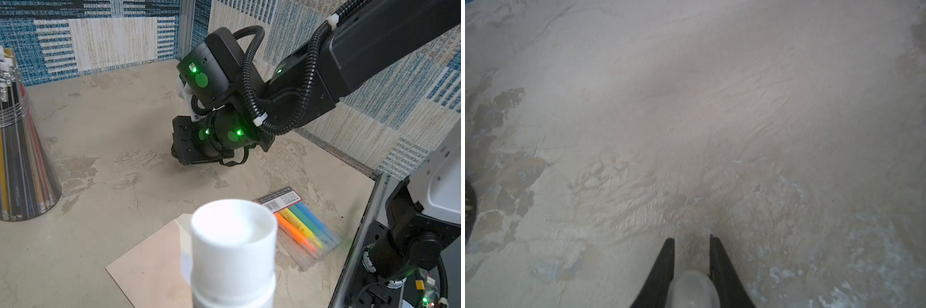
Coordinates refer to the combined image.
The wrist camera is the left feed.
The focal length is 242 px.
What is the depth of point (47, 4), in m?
0.513
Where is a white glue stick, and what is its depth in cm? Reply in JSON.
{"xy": [232, 262], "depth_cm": 5.8}
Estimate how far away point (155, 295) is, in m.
0.300
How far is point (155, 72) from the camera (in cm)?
70.6
